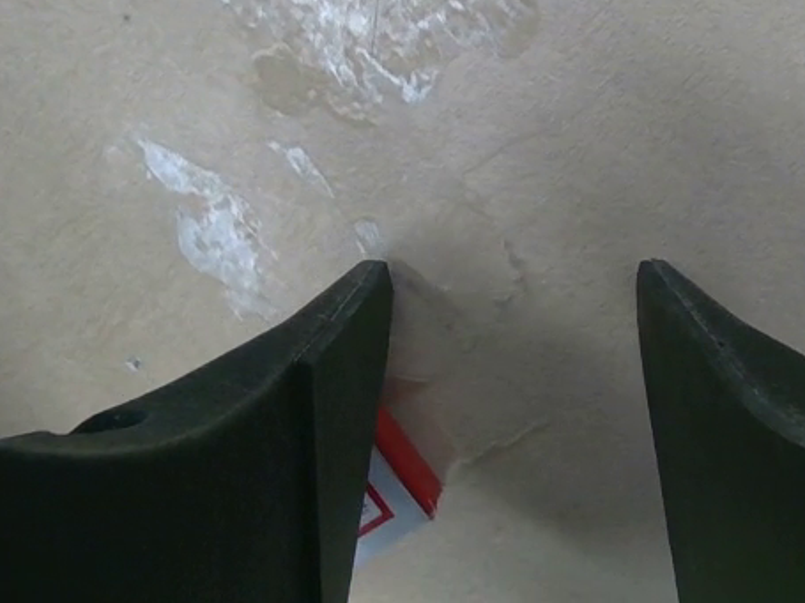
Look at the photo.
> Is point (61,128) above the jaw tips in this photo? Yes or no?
Yes.
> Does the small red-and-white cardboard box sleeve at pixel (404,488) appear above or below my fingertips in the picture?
Below.
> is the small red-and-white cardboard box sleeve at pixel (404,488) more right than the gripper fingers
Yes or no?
No.
